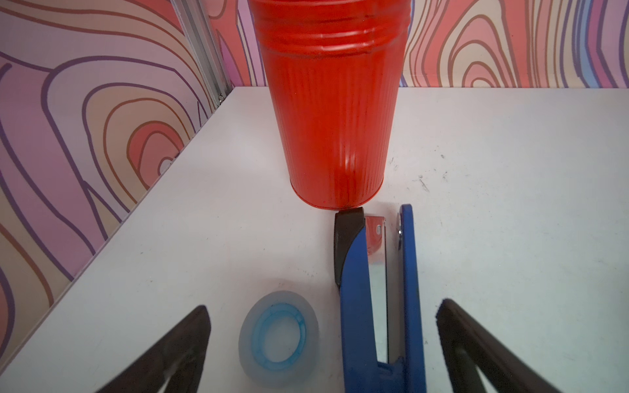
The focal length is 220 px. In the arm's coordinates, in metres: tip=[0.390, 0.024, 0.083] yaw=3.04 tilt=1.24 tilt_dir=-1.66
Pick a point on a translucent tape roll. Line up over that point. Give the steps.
Translucent tape roll: at (278, 343)
Where the gripper would land: (319, 353)
Error right in the image: about -0.027 m
Error up in the image: about 0.005 m
Image right, in the arm's axes = (cos(yaw), sin(yaw)) = (cos(3.04), sin(3.04)) = (-0.995, 0.101)
Image up, in the arm's axes = (-sin(yaw), cos(yaw)) = (-0.101, -0.995)
Move = error right * image right + error up * image up = -0.027 * (-0.995, 0.101) + 0.005 * (-0.101, -0.995) = (0.026, -0.008) m
New position = tip + move = (0.390, 0.024) + (0.026, -0.008) = (0.416, 0.016) m
Distance to move = sqrt(0.026^2 + (-0.008)^2) = 0.027 m
Already lined up (within 0.02 m)? 0.027 >= 0.02, so no
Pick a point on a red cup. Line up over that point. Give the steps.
Red cup: at (333, 45)
Where the gripper would land: (319, 353)
Error right in the image: about 0.012 m
Error up in the image: about 0.105 m
Image right, in the arm's axes = (cos(yaw), sin(yaw)) = (cos(3.04), sin(3.04)) = (-0.995, 0.101)
Image up, in the arm's axes = (-sin(yaw), cos(yaw)) = (-0.101, -0.995)
Move = error right * image right + error up * image up = 0.012 * (-0.995, 0.101) + 0.105 * (-0.101, -0.995) = (-0.023, -0.103) m
New position = tip + move = (0.390, 0.024) + (-0.023, -0.103) = (0.367, -0.079) m
Distance to move = sqrt((-0.023)^2 + (-0.103)^2) = 0.106 m
Already lined up (within 0.02 m)? 0.106 >= 0.02, so no
